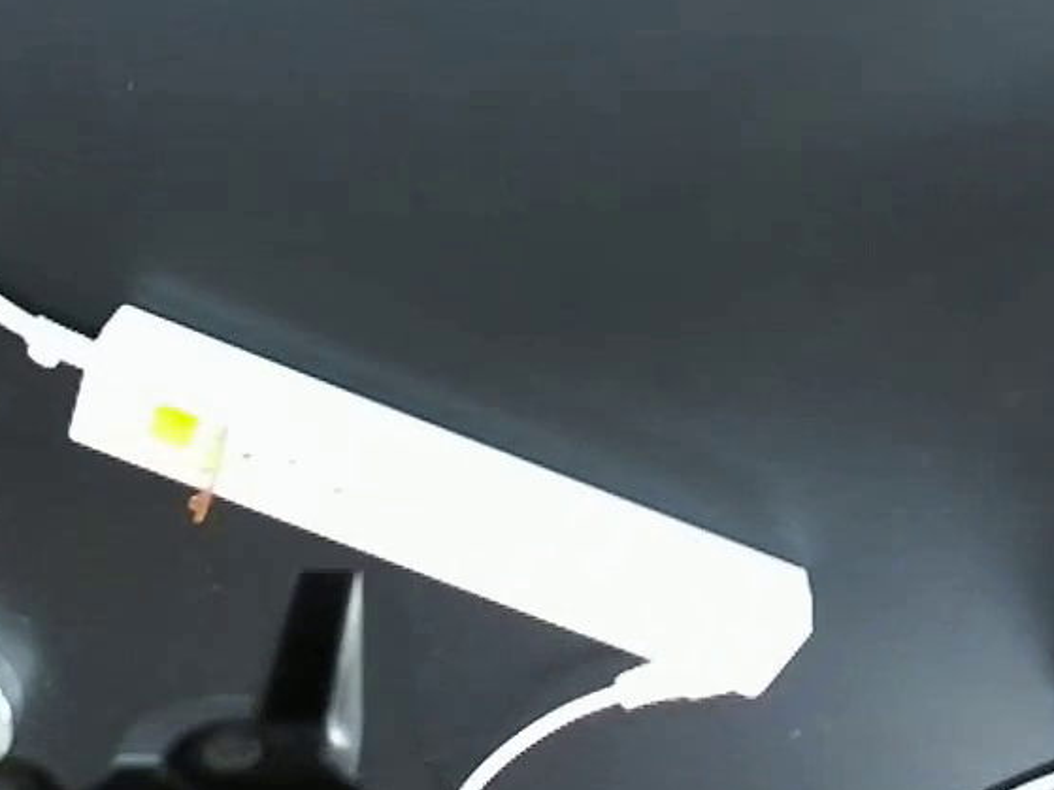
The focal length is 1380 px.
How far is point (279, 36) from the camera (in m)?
0.500
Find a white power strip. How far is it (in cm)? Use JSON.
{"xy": [281, 445], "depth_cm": 58.0}
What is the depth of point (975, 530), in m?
0.598
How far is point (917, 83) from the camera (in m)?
0.480
